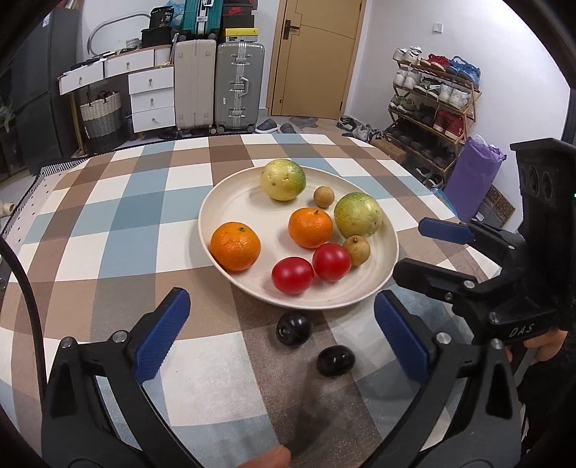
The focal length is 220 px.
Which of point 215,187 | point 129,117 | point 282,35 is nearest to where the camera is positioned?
point 215,187

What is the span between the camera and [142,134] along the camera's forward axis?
153.0cm

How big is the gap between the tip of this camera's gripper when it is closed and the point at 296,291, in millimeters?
55

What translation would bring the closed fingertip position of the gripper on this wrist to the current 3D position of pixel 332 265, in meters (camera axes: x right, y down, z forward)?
(0.043, -0.001, 0.052)

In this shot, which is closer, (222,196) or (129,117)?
(222,196)

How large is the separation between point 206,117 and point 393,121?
66.23 inches

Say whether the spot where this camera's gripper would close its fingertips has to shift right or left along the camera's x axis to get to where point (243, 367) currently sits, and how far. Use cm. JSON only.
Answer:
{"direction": "left", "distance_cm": 3.0}

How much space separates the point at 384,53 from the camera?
1696 millimetres

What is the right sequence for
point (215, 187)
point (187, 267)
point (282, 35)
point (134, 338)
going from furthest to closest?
point (282, 35) > point (215, 187) > point (187, 267) > point (134, 338)

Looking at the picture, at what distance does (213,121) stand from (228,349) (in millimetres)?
1833

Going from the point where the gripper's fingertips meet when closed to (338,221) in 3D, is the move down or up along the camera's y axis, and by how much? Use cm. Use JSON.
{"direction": "up", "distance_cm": 3.9}

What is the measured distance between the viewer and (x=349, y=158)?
456 mm

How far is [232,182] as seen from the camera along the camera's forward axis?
0.277 metres

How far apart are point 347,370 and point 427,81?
1.953 metres

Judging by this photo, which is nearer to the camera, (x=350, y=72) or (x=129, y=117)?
(x=129, y=117)

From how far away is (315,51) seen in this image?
1867 mm

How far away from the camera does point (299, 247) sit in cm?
23.9

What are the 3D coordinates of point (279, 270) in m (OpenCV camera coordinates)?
(-0.002, 0.037, 0.181)

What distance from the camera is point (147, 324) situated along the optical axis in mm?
71

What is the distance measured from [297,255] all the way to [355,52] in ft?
9.334

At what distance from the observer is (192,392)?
120 mm

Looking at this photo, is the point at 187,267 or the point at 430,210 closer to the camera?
the point at 187,267

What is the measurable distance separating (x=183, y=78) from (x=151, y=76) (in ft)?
0.885

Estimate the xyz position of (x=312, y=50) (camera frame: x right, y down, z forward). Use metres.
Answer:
(0.332, -1.924, 1.852)

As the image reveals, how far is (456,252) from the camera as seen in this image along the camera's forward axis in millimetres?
276

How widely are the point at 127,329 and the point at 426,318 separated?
0.294 meters

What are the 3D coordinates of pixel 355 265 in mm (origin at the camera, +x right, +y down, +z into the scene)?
(74, 39, 211)
